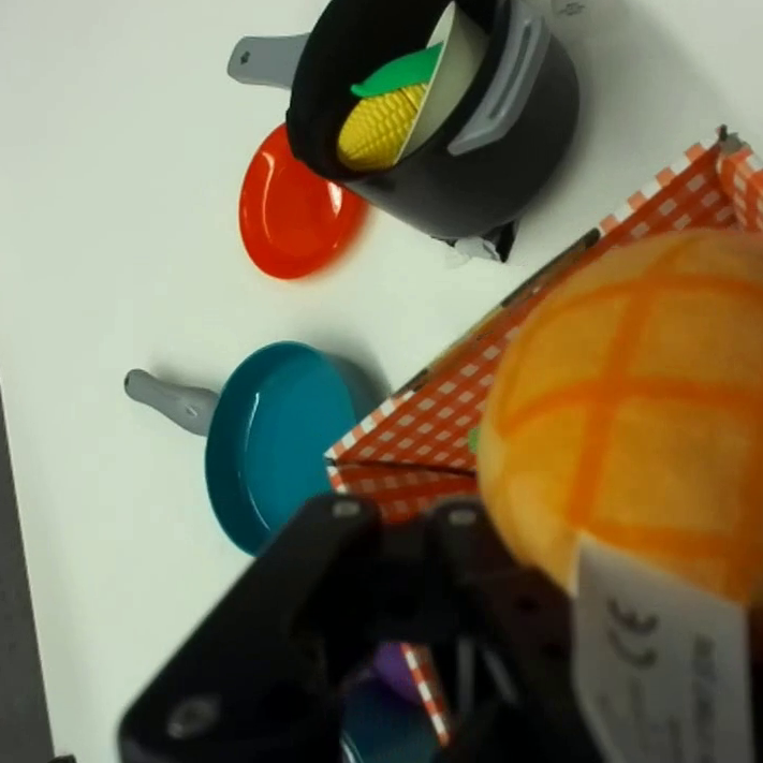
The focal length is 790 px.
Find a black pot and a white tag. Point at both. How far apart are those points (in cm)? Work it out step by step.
Black pot: pixel (465, 181), depth ≈ 32.9 cm
White tag: pixel (656, 718), depth ≈ 7.7 cm
Difference in the image plane ≈ 11.6 cm
Depth difference = 32.9 - 7.7 = 25.2 cm
Straight-line distance = √(difference in the image plane² + depth difference²) = √(11.6² + 25.2²) = 27.7 cm
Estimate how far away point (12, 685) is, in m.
1.117
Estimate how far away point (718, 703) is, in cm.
8.2
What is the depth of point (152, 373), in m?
0.552
